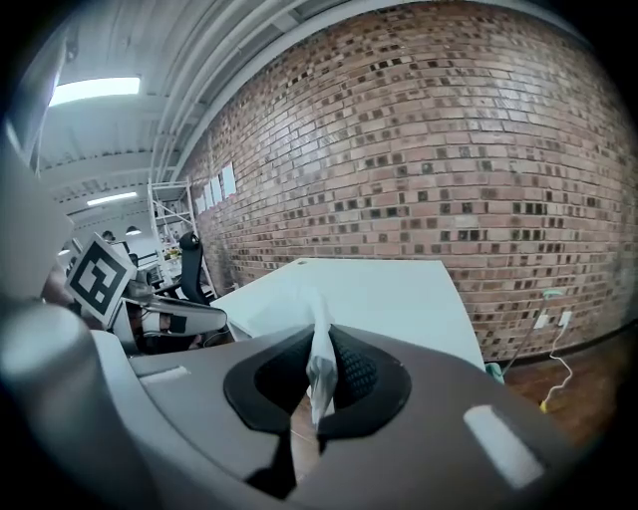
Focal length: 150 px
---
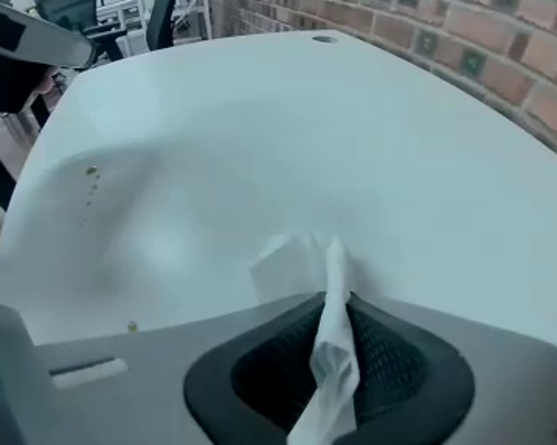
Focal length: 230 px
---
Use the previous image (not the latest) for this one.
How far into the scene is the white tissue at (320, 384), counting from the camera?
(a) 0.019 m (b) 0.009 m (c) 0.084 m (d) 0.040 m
(c) 0.084 m
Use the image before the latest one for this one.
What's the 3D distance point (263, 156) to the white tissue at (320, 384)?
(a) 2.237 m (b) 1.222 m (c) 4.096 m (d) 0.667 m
(b) 1.222 m
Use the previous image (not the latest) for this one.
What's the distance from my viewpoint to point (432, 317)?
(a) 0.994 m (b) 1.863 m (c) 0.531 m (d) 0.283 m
(d) 0.283 m
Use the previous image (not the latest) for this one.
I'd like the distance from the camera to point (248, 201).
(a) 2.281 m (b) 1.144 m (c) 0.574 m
(b) 1.144 m
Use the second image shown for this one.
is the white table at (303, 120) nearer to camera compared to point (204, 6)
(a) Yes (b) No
(a) Yes
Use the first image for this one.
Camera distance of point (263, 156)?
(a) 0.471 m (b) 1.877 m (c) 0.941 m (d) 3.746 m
(c) 0.941 m
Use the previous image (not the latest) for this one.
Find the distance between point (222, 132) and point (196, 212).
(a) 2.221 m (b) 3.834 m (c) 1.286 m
(c) 1.286 m
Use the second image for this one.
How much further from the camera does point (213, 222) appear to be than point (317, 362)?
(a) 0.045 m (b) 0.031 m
(a) 0.045 m
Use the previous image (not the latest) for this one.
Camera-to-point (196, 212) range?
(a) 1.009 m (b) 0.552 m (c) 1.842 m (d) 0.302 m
(c) 1.842 m
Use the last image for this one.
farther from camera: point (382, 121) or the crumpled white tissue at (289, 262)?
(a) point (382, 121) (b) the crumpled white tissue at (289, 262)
(a) point (382, 121)
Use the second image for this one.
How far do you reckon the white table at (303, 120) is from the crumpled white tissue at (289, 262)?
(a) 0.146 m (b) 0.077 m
(a) 0.146 m
